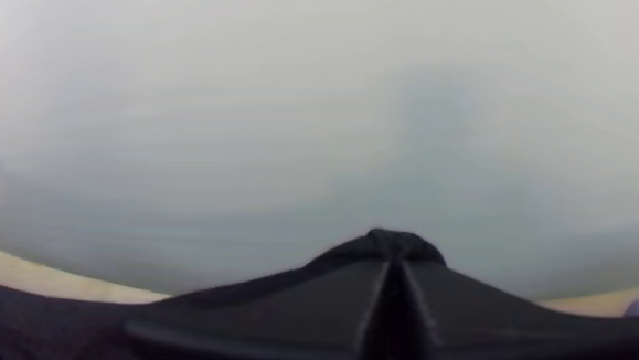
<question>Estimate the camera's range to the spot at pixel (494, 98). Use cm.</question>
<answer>26 cm</answer>
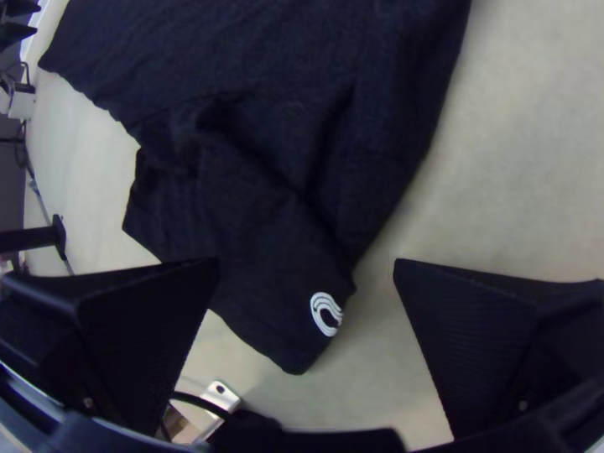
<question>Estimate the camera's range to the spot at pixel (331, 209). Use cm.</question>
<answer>15 cm</answer>
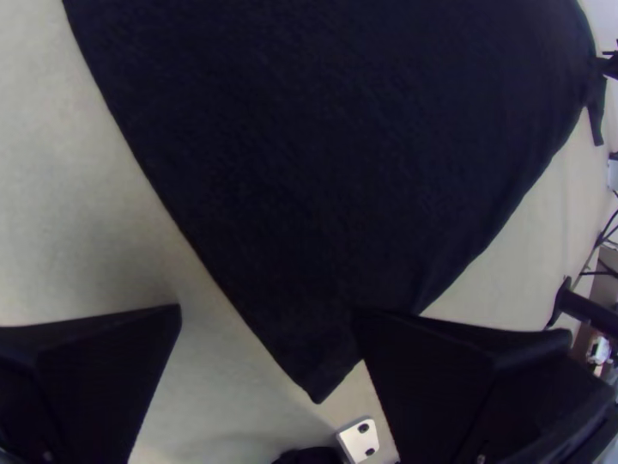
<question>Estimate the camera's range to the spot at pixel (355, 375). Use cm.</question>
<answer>15 cm</answer>
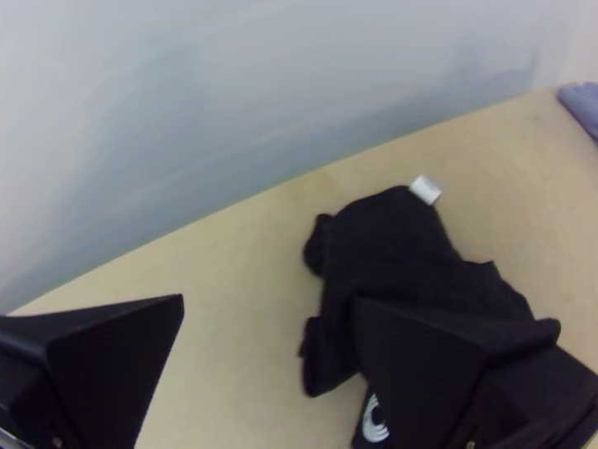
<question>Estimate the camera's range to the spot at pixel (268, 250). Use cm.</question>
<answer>20 cm</answer>
